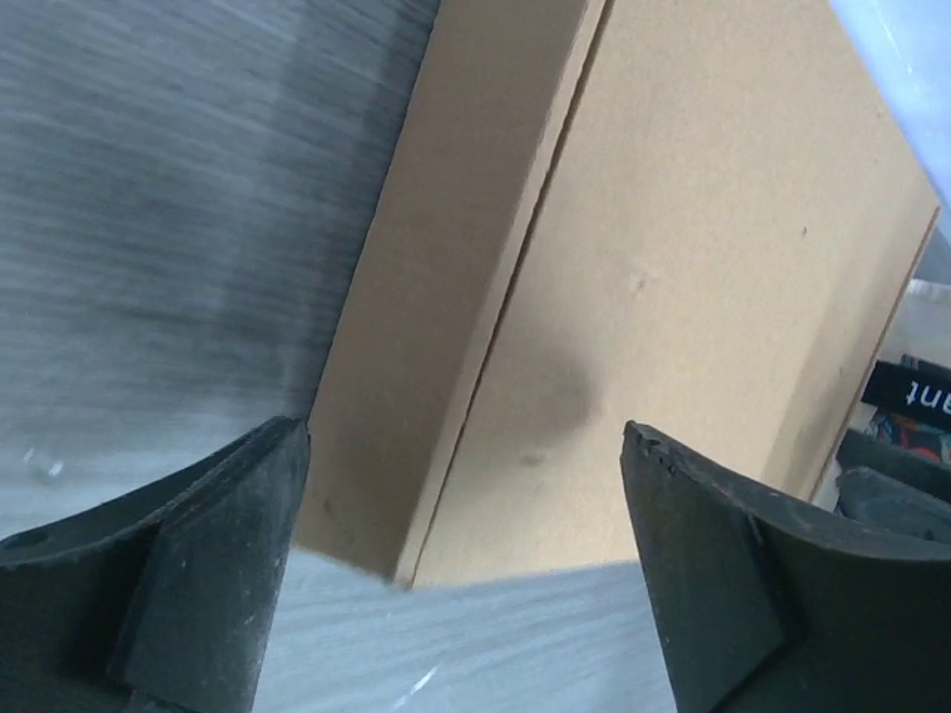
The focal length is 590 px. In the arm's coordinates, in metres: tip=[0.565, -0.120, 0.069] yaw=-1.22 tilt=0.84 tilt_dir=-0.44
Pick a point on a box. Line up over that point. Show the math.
Box: at (656, 214)
Spot straight below the gripper: (463, 431)
Offset right in the picture ≈ 0.056 m
Offset up in the picture ≈ 0.052 m
Picture right, in the arm's axes = (cos(yaw), sin(yaw)) = (cos(-1.22), sin(-1.22)) = (0.344, -0.939)
Picture up, in the arm's axes = (-sin(yaw), cos(yaw)) = (0.939, 0.344)
Move = offset right × picture right + offset up × picture up = 0.056 × (0.344, -0.939) + 0.052 × (0.939, 0.344) = (0.068, -0.035) m
New position = tip + move = (0.565, -0.120) + (0.068, -0.035) = (0.633, -0.155) m
Distance to move = √(0.068² + (-0.035)²) = 0.076 m
Lined up already (within 0.02 m)? 0.076 ≥ 0.02, so no
